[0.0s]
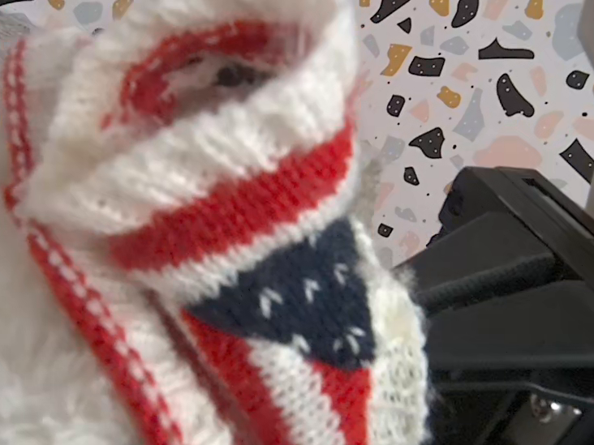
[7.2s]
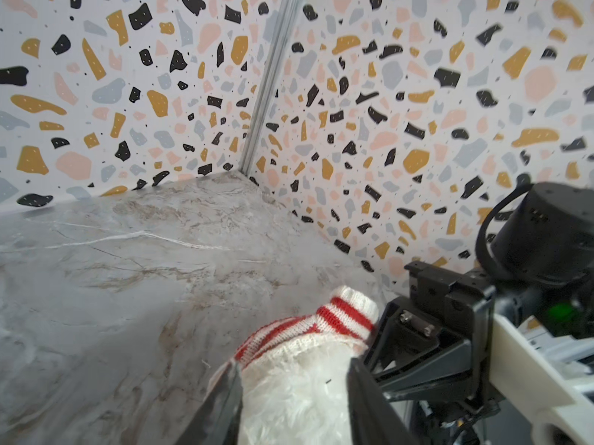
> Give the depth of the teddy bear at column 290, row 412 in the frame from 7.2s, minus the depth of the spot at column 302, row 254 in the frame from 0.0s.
46 mm
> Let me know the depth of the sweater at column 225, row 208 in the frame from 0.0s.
72 mm
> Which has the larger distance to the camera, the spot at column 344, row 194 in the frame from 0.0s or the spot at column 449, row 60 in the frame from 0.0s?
The spot at column 449, row 60 in the frame from 0.0s
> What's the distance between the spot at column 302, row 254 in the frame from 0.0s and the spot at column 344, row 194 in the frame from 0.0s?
10 mm
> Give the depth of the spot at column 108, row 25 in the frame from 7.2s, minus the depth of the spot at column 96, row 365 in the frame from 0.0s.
359 mm
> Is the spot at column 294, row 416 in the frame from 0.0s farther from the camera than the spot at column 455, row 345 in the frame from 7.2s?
No
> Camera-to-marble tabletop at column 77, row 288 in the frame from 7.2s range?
377 mm
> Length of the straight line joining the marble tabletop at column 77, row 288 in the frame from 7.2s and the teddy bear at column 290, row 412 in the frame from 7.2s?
421 mm
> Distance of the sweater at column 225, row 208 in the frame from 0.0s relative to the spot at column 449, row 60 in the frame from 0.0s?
733 mm
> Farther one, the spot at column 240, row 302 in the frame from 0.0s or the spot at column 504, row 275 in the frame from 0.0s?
The spot at column 504, row 275 in the frame from 0.0s
